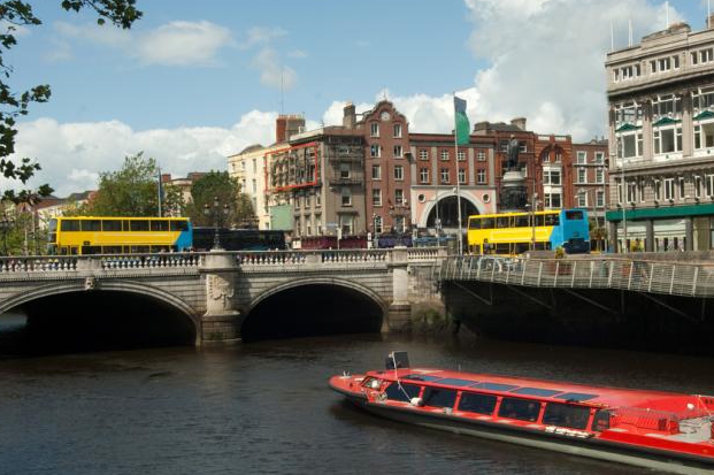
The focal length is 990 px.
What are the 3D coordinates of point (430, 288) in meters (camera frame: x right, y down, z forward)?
(5.15, 3.55, 69.25)

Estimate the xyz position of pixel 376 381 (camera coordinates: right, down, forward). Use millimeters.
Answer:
(791, 5802, 39930)

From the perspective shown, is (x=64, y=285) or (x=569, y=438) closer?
(x=569, y=438)

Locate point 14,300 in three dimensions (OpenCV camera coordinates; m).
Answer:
(-19.29, 3.59, 57.02)

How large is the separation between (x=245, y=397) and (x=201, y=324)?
19282mm

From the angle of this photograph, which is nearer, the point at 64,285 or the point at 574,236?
the point at 64,285

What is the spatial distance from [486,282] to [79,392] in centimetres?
2785

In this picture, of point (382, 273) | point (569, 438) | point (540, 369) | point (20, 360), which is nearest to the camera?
point (569, 438)

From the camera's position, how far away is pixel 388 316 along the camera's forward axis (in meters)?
68.9

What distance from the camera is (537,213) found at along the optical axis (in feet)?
242

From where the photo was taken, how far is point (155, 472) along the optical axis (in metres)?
31.7

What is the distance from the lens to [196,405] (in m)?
42.6

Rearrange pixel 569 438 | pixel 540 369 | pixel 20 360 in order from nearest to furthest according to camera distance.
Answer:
1. pixel 569 438
2. pixel 540 369
3. pixel 20 360

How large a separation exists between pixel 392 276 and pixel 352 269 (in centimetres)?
302

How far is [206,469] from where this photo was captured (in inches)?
1252

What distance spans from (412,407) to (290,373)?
14.9 metres

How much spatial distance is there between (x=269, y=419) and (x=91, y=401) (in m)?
9.73

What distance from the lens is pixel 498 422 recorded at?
111 feet

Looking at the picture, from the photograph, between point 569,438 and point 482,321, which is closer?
point 569,438

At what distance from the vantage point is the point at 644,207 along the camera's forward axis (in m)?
78.0

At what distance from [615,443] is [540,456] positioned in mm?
2919

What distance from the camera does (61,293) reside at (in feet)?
194

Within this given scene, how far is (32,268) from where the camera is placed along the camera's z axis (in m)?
58.1
